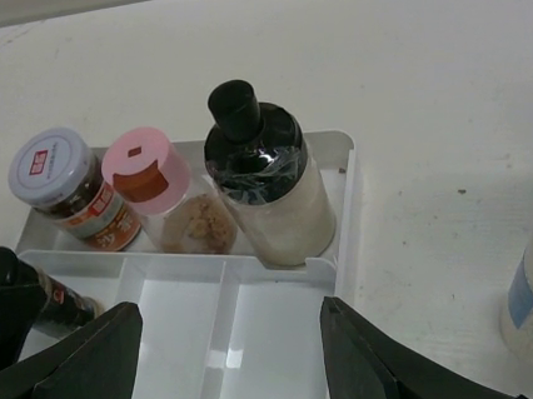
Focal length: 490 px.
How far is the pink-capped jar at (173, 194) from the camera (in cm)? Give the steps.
Real size ~ 4.6 cm
Endpoints: (140, 220), (196, 177)
Apparent size = sqrt((196 - 140)**2 + (220 - 177)**2) = 71 px
Distance = focal length * real size / apparent size = 490 * 4.6 / 71 = 31.7 cm
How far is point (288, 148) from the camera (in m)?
0.267
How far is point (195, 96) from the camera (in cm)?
47.1
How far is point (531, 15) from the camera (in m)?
0.396
